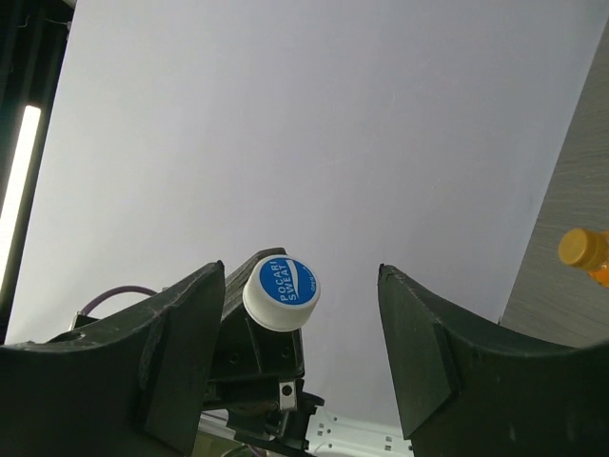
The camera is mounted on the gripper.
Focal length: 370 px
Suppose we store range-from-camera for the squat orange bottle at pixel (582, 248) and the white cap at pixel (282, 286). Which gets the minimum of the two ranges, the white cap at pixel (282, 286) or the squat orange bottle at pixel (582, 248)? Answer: the white cap
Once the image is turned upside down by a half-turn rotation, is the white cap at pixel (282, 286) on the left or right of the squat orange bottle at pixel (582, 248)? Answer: right
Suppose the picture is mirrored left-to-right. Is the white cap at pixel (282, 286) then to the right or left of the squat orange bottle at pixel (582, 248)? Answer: right
